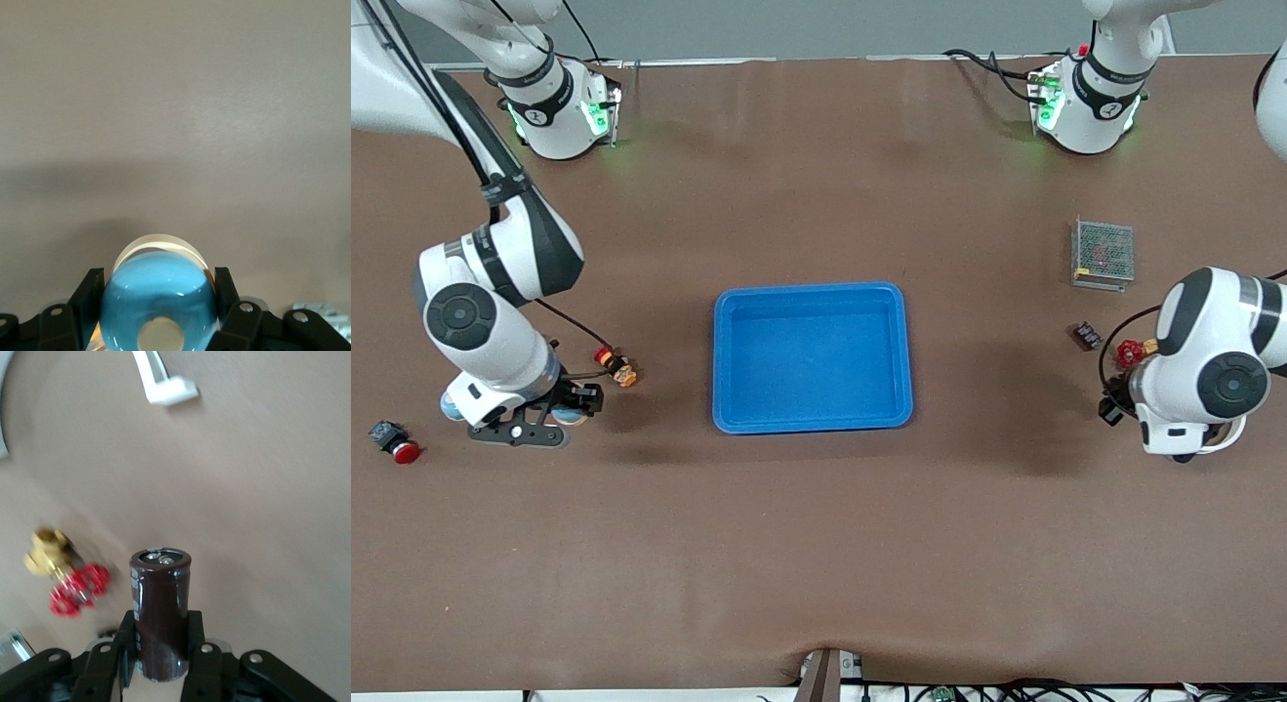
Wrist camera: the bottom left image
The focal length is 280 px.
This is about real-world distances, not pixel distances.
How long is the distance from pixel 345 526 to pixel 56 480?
224mm

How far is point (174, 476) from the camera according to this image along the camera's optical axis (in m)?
0.209

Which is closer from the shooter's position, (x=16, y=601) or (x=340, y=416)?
(x=340, y=416)

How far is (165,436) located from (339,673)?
218 millimetres

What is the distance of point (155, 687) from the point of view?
267 mm

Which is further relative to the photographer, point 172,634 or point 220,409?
point 220,409

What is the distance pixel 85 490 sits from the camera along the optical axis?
0.235 m

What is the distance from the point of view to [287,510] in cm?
19.1

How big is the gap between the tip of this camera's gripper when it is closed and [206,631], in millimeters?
81

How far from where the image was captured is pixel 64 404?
0.729ft

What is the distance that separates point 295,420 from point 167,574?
0.128 m

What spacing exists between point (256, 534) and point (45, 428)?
0.188 meters

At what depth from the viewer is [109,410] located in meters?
0.212

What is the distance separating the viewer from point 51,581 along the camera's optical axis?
27.3 centimetres

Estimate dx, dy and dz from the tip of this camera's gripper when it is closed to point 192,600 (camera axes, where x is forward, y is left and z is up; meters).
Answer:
(0.066, -0.021, 0.004)

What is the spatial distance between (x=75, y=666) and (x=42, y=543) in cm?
14.5

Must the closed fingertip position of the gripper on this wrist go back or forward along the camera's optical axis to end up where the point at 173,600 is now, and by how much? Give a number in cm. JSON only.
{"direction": "back", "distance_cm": 3.2}

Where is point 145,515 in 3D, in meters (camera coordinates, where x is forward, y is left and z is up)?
(0.224, 0.024, 0.009)

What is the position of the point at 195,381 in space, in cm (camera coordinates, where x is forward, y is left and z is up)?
(18.9, -1.3, 9.6)

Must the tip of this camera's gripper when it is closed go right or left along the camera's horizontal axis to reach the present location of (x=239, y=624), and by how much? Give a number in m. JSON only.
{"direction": "right", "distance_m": 0.058}

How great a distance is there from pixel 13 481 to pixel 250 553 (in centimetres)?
21.6

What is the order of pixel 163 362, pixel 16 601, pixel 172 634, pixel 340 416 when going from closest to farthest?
pixel 172 634 < pixel 340 416 < pixel 163 362 < pixel 16 601

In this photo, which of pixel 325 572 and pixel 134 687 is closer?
pixel 325 572

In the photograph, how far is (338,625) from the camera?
7.85 inches

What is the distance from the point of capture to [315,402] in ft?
0.559

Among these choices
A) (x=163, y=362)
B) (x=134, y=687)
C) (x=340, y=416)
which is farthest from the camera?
(x=134, y=687)

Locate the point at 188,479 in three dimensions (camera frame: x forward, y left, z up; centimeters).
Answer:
(20.6, -1.0, 3.4)
